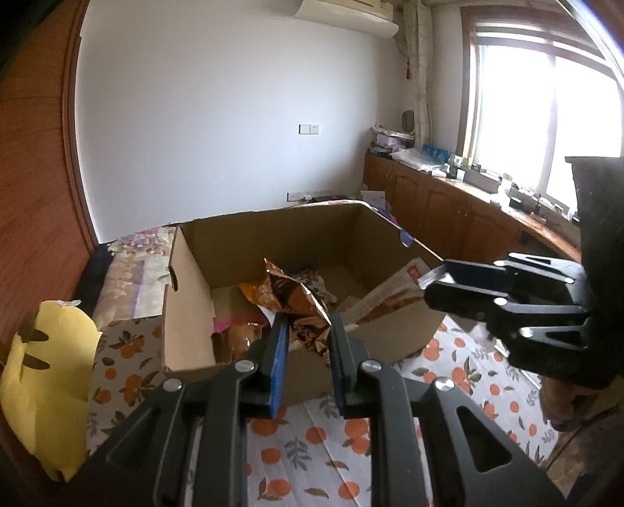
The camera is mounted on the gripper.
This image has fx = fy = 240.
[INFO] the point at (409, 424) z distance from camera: 0.05 m
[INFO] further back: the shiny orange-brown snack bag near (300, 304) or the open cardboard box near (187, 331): the open cardboard box
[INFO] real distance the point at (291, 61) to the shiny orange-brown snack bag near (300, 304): 2.03 m
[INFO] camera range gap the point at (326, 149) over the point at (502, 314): 1.85 m
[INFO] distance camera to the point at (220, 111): 1.45 m
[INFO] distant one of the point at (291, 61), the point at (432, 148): the point at (432, 148)
